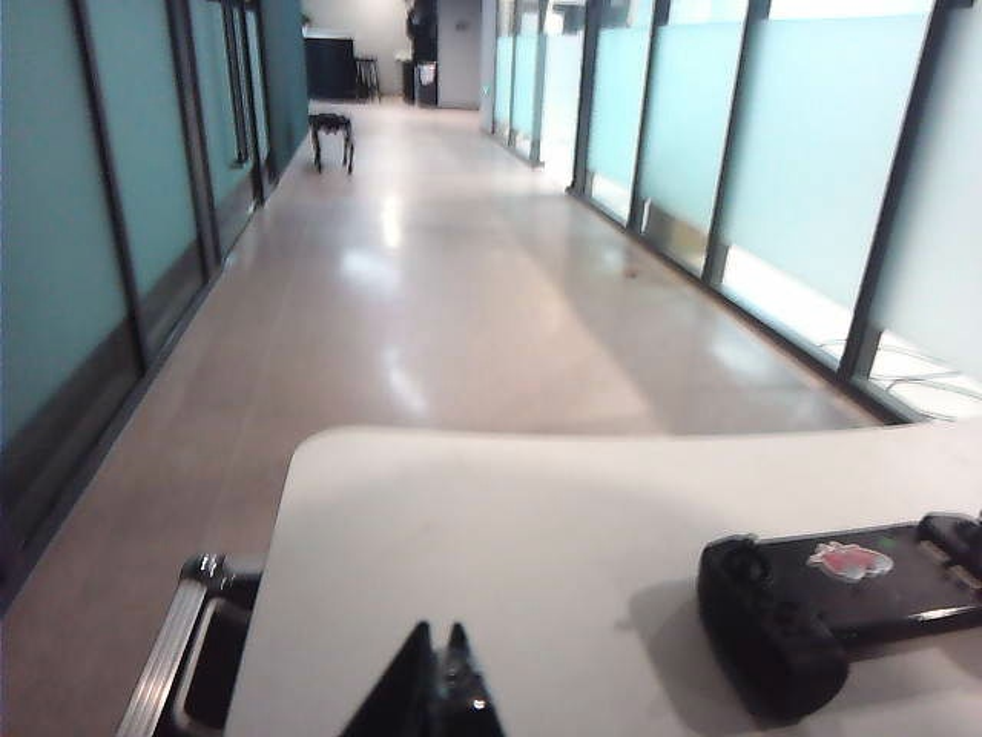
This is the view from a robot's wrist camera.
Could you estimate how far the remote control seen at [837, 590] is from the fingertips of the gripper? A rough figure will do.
39 cm
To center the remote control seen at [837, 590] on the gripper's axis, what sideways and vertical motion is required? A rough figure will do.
20 cm right and 24 cm down
